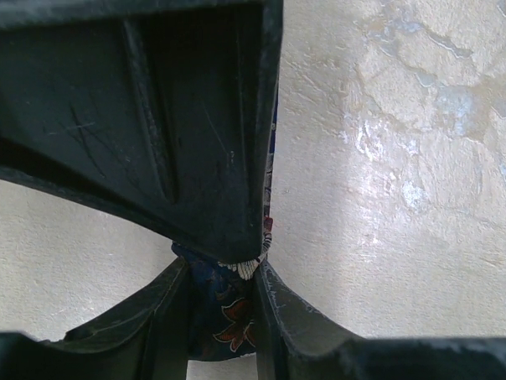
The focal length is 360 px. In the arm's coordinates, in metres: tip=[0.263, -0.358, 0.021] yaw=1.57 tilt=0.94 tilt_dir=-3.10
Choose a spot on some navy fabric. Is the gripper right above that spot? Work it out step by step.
Navy fabric: pixel (221, 314)
Spot straight below the gripper: (223, 262)
Error right in the image ~ 0.001 m
Error up in the image ~ -0.018 m
Image right, in the arm's axes = (cos(yaw), sin(yaw)) = (cos(1.57), sin(1.57)) = (0.001, 1.000)
Image up, in the arm's axes = (-sin(yaw), cos(yaw)) = (-1.000, 0.001)
Move = error right * image right + error up * image up = 0.001 * (0.001, 1.000) + (-0.018) * (-1.000, 0.001) = (0.018, 0.001) m
Goal = tip + move = (0.263, -0.358) + (0.018, 0.001) = (0.281, -0.357) m
Length of the move = sqrt(0.018**2 + 0.001**2) = 0.018 m
Lined up (within 0.02 m)? 0.018 < 0.02, so yes
